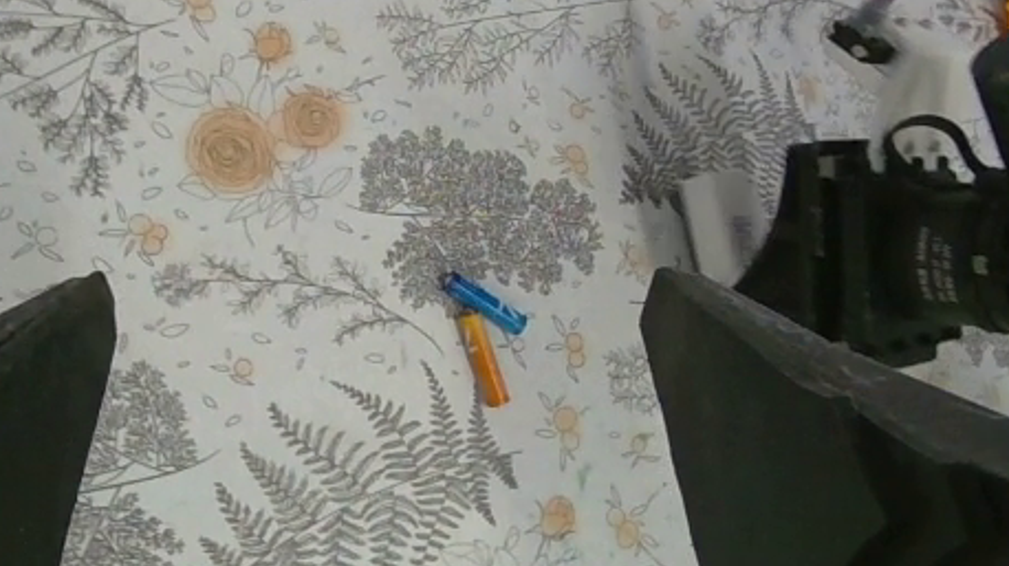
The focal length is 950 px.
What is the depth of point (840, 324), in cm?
40.6
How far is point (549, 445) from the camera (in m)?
0.437
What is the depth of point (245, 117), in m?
0.419
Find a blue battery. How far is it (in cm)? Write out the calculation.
Pixel: (457, 287)
Endpoints: (445, 278), (523, 328)
Span in pixels = √((523 - 445)² + (328 - 278)²) = 93 px
Physical span ≈ 4.3 cm
Distance from the camera = focal length × physical span / span in pixels = 950 × 4.3 / 93 = 43.9 cm
